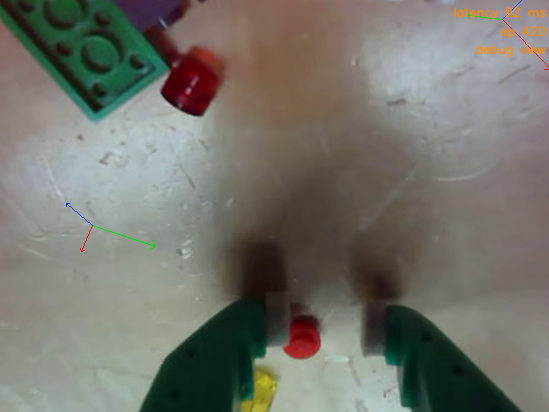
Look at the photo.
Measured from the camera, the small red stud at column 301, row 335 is 2.3 in away.
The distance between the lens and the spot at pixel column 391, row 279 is 2.3 in.
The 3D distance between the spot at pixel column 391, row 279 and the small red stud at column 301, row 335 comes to 0.7 in.
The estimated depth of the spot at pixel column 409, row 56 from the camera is 1.8 in.
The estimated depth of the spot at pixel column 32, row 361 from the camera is 2.6 in.
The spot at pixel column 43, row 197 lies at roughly 2.1 in from the camera.
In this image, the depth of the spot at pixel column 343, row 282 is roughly 2.3 in.
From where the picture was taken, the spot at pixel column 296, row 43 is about 1.8 in away.
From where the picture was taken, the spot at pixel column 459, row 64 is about 1.8 in away.
